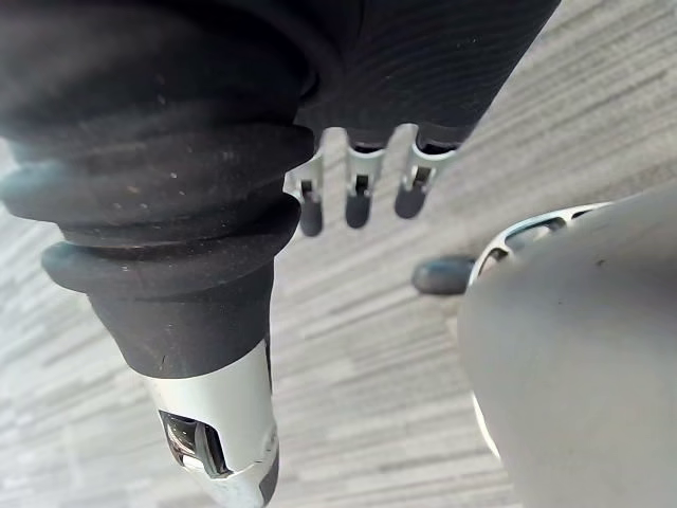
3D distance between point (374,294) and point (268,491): 18.9 inches
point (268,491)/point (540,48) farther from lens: Point (540,48)
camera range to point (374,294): 22.3 inches
